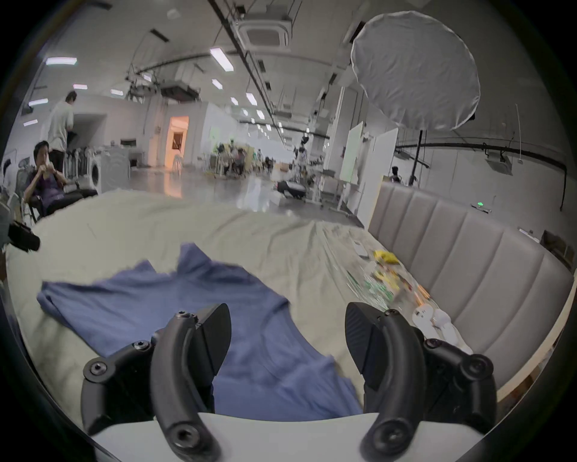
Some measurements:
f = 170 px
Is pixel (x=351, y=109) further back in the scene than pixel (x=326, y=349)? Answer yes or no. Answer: yes
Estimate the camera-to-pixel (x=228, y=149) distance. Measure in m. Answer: 5.73m
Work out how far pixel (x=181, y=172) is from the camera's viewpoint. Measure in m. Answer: 5.16m
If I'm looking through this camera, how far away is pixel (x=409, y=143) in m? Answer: 6.63m
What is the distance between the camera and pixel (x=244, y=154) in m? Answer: 5.53m
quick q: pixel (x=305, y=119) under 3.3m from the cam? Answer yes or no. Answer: no
